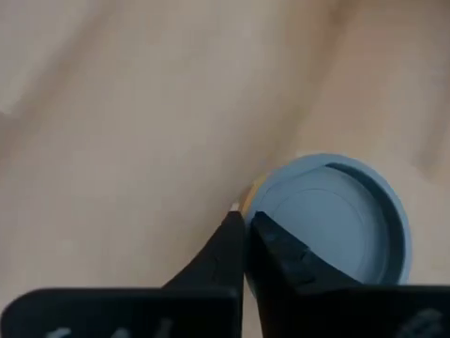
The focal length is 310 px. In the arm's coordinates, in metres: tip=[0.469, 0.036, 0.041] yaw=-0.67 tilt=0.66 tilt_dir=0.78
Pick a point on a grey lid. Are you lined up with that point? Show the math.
Grey lid: pixel (329, 220)
Going straight down, the gripper lands at: (230, 235)
Error right in the image ~ 0.033 m
Error up in the image ~ 0.002 m
Image right, in the arm's axes = (cos(yaw), sin(yaw)) = (cos(-0.67), sin(-0.67)) = (0.784, -0.621)
Image up, in the arm's axes = (-sin(yaw), cos(yaw)) = (0.621, 0.784)
Move = error right * image right + error up * image up = 0.033 * (0.784, -0.621) + 0.002 * (0.621, 0.784) = (0.027, -0.019) m
Target = tip + move = (0.469, 0.036) + (0.027, -0.019) = (0.496, 0.017) m
Distance to move = sqrt(0.027**2 + (-0.019)**2) = 0.033 m
Lined up (within 0.02 m)? 0.033 >= 0.02, so no
